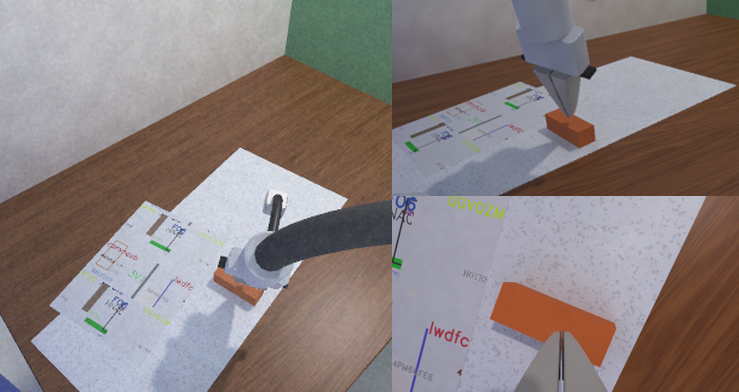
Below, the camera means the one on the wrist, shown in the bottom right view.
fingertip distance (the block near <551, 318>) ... 2.0 centimeters
